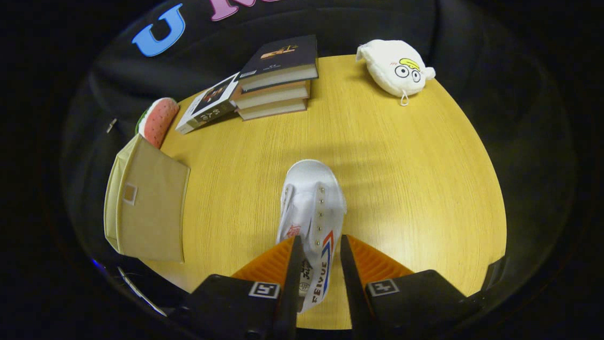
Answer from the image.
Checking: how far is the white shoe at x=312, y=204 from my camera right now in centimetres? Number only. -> 20.8
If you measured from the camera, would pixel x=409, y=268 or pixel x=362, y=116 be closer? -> pixel x=409, y=268
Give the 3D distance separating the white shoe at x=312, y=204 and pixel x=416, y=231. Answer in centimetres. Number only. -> 15.6
